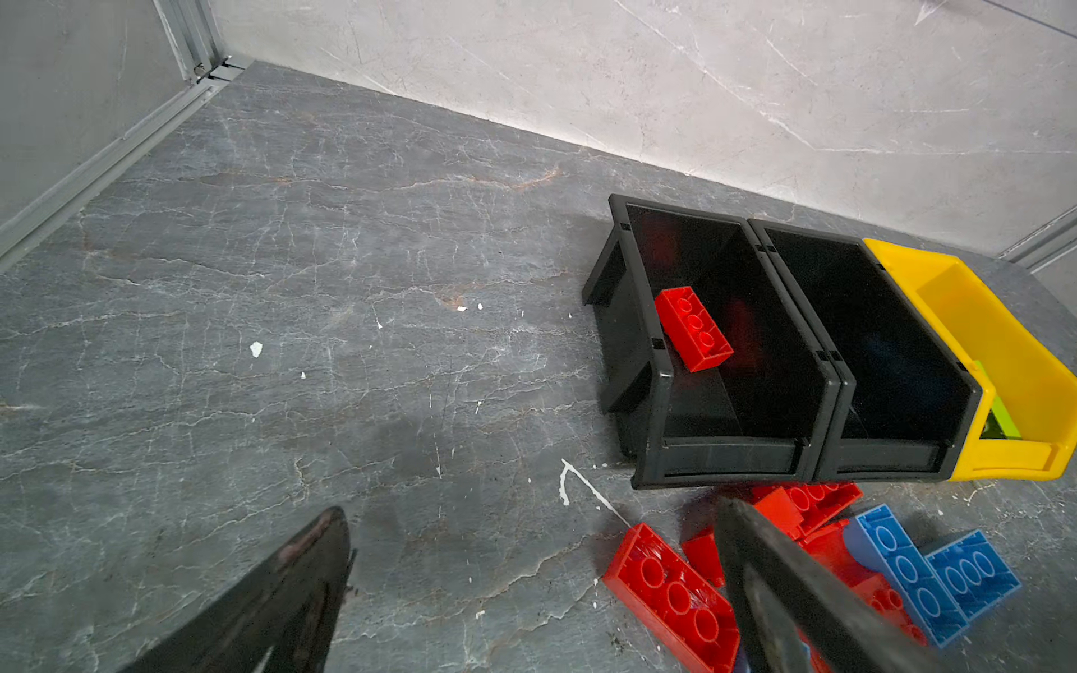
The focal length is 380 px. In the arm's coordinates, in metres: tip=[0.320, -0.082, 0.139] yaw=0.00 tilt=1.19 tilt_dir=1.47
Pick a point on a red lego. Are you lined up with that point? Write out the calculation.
Red lego: pixel (686, 613)
Where the gripper would land, going straight down: (475, 604)
Offset right in the picture ~ 0.104 m
Offset up in the picture ~ -0.004 m
Picture right, in the arm's axes = (cos(yaw), sin(yaw)) = (cos(0.00), sin(0.00)) = (1.000, 0.000)
Picture up, in the arm's axes = (-sin(yaw), cos(yaw)) = (0.000, 1.000)
Move = offset right * picture right + offset up * picture up = 0.104 * (1.000, 0.000) + (-0.004) * (0.000, 1.000) = (0.104, -0.004) m
New position = tip + move = (0.320, -0.082) + (0.104, -0.004) = (0.424, -0.086) m
Length of the move = sqrt(0.104**2 + (-0.004)**2) = 0.104 m
Lined up (within 0.02 m)? 0.104 >= 0.02, so no
